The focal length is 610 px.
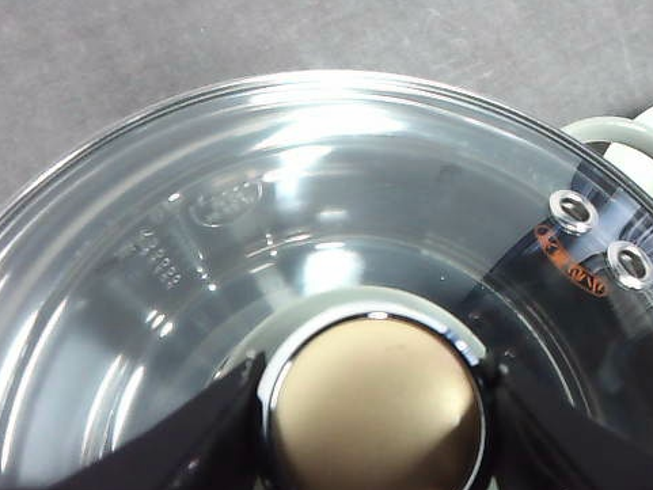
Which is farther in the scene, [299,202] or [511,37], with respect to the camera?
[511,37]

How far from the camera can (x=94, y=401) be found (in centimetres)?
18.6

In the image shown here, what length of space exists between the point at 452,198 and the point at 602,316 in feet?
0.19

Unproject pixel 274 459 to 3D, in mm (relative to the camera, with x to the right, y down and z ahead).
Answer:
(-9, 38, 110)

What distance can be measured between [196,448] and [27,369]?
0.10m

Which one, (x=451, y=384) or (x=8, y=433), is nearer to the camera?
(x=451, y=384)

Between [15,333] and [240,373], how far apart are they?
86 mm

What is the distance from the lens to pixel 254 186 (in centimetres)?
18.8

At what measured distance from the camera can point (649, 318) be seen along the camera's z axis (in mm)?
176

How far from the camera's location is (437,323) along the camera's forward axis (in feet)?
0.38

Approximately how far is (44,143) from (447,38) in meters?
0.25

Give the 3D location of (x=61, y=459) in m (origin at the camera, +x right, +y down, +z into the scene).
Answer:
(-0.074, 0.060, 0.180)

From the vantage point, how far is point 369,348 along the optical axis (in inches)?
4.47

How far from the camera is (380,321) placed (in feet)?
0.38

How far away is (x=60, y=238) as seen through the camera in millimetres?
177

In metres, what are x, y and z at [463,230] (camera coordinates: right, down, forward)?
(0.043, -0.005, 0.192)

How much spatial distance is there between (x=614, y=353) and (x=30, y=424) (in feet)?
0.55

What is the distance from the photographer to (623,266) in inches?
7.05

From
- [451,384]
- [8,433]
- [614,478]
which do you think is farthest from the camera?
[8,433]

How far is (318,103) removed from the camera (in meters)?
0.18

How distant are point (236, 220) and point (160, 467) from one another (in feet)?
0.36

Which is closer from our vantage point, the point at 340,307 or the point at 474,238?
the point at 340,307

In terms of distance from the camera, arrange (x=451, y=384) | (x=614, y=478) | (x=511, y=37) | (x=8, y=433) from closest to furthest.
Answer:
(x=614, y=478) → (x=451, y=384) → (x=8, y=433) → (x=511, y=37)
